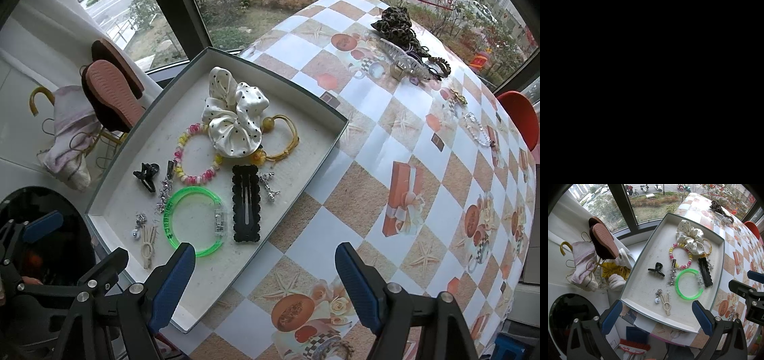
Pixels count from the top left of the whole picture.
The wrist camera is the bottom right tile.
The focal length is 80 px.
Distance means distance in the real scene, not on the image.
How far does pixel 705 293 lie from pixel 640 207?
205.3 centimetres

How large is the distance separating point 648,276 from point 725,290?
24.5 cm

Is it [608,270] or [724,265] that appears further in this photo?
[608,270]

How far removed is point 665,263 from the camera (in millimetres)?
215

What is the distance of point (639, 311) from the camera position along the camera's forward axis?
17.0cm

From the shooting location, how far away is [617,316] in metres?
0.088

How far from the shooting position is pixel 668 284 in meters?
0.205

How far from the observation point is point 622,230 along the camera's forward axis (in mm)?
714

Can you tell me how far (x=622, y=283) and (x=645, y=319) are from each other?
44.1cm

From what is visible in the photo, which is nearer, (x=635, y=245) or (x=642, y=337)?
(x=642, y=337)

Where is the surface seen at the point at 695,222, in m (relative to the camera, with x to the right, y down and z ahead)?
(0.121, -0.169, 0.201)

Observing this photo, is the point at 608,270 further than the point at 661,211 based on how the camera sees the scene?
No

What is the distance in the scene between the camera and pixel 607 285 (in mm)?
766

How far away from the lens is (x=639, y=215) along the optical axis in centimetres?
133.9

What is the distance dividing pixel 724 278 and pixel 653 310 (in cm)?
23.5

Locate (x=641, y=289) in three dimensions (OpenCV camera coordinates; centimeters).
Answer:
(-4.0, 3.3, 20.8)

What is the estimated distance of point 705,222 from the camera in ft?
0.794
